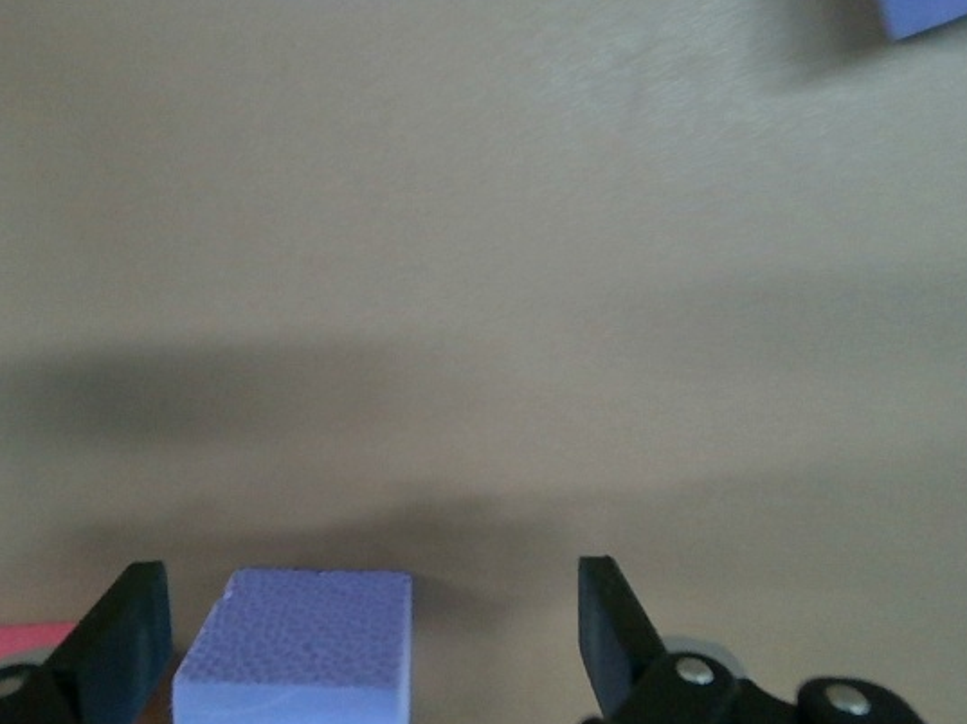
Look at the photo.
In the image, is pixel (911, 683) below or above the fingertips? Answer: below
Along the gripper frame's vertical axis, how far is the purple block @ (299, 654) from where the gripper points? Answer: down by 0.037m
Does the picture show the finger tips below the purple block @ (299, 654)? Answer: no
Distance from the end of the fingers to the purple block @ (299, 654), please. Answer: 0.049m
